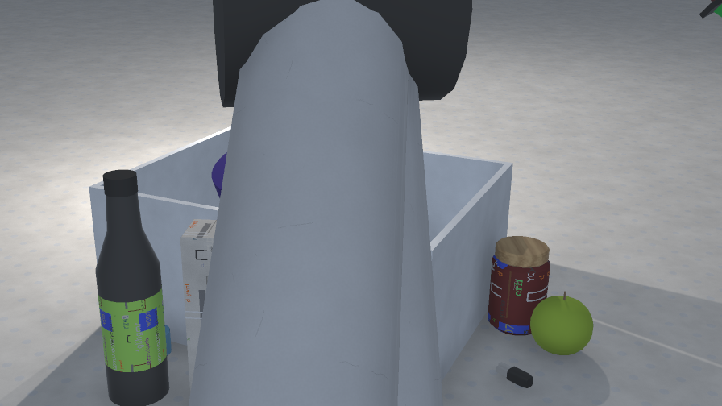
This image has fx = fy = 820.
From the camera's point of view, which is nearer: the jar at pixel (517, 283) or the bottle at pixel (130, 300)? the bottle
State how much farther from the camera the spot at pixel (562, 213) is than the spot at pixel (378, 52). approximately 975 mm
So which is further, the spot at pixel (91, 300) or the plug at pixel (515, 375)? the spot at pixel (91, 300)
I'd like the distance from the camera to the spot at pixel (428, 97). approximately 423 mm
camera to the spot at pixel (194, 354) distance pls approximately 785 mm
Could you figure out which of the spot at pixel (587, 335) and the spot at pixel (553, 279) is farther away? the spot at pixel (553, 279)
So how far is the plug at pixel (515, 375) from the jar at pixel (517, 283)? approximately 116 mm
